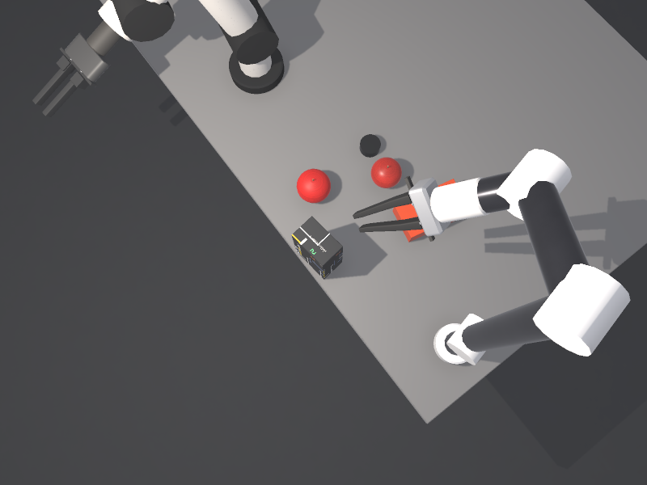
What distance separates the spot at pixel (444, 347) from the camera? 120 centimetres
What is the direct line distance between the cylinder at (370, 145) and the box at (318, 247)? 34 centimetres
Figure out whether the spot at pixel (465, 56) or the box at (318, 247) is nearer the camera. the box at (318, 247)
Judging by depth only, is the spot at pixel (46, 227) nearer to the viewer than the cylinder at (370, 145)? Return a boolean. false
